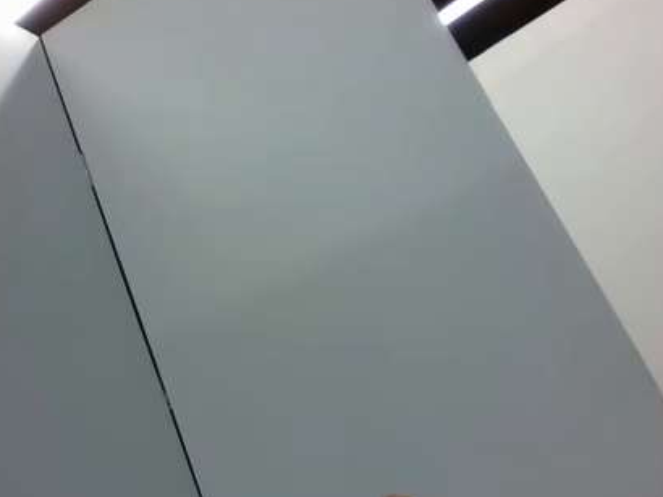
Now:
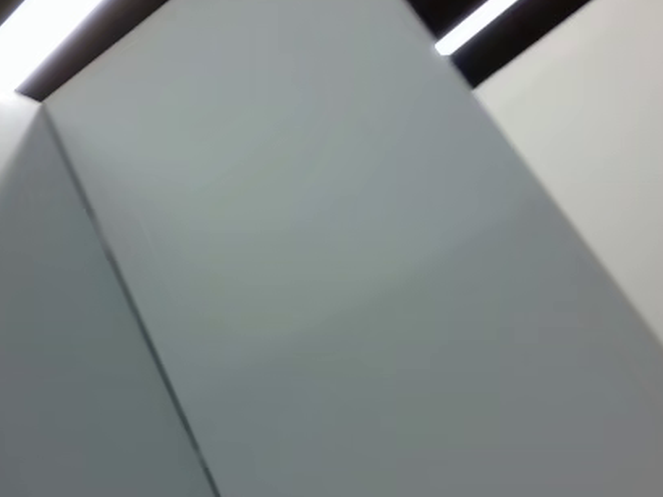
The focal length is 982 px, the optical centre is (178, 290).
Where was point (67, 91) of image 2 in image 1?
[65, 26]
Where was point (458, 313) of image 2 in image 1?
[430, 271]
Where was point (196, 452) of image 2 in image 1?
[167, 389]
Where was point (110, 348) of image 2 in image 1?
[91, 283]
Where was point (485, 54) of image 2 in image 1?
[492, 21]
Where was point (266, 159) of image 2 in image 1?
[257, 108]
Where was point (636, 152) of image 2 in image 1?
[628, 130]
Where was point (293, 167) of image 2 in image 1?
[283, 118]
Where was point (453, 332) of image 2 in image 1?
[424, 289]
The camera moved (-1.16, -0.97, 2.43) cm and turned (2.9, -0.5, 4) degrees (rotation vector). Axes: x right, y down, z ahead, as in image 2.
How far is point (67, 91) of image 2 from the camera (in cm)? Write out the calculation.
Same point in image 1: (65, 26)
Lens distortion: small
Without the rotation = (65, 26) rotated by (-2.9, 0.5, -4) degrees = (59, 87)
Shift in x = 59 - 67 = -8 px, too small to triangulate
Estimated depth ≈ 136.1 cm
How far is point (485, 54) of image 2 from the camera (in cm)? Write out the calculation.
Same point in image 1: (492, 21)
Lens distortion: small
Without the rotation = (492, 21) rotated by (-2.9, 0.5, -4) degrees = (480, 52)
Shift in x = 480 - 485 = -5 px, too small to triangulate
Estimated depth ≈ 359.2 cm
